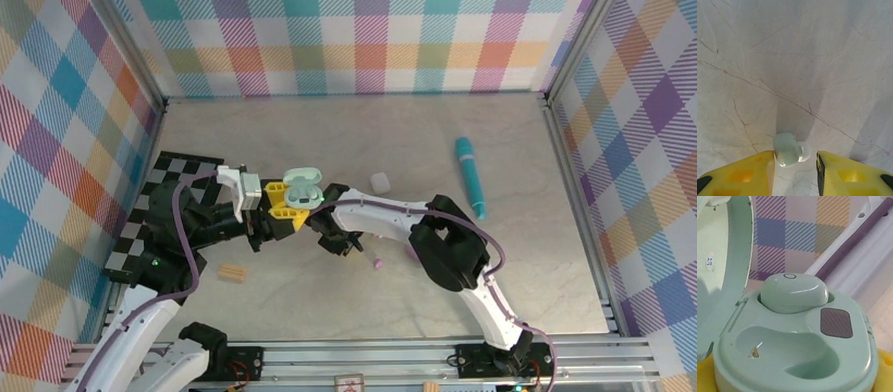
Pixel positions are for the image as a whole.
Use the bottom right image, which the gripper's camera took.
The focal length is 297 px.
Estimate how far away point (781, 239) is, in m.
0.870
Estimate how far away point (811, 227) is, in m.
0.832
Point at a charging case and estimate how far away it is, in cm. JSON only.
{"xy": [790, 364], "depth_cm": 6.8}
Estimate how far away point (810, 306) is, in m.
0.086
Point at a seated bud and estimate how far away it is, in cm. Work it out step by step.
Location: (793, 293)
Edges: (760, 293), (828, 293)
Span in pixels = 828 - 760 = 68 px
True span ≈ 2.1 cm
Distance = focal length * true span / span in pixels = 297 * 2.1 / 68 = 9.2 cm
